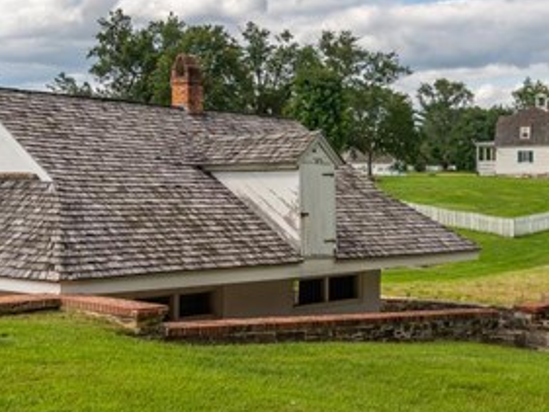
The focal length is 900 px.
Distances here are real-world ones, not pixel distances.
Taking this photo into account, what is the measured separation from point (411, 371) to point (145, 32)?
61.1m

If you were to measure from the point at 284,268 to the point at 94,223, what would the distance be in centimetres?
325

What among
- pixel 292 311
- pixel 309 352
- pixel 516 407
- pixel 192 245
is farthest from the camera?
pixel 292 311

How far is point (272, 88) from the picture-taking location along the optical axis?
72245 mm

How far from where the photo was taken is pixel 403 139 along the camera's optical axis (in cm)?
7368

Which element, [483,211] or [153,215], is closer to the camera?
[153,215]

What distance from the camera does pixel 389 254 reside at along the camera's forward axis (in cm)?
1644

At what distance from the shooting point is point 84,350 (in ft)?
26.3

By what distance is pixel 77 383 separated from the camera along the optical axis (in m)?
6.86

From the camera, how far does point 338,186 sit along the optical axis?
18115 millimetres

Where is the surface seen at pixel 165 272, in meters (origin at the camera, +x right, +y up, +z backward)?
(-1.51, -0.91, -12.44)

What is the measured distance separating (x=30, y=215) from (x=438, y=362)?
20.0 feet

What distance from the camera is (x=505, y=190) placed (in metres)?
59.7

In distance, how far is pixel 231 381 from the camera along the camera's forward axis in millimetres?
7498

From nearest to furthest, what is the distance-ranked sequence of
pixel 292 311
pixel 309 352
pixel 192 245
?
pixel 309 352 → pixel 192 245 → pixel 292 311

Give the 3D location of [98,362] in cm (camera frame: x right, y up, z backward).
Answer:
(-148, -131, -762)

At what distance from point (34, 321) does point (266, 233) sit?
5.82 meters

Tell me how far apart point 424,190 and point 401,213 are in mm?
39478

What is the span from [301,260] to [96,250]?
12.7 ft

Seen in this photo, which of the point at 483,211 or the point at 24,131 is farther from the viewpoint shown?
the point at 483,211

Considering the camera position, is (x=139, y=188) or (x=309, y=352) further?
(x=139, y=188)

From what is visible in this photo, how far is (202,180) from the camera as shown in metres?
15.7

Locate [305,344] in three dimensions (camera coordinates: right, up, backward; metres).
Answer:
(0.35, -1.59, -10.54)
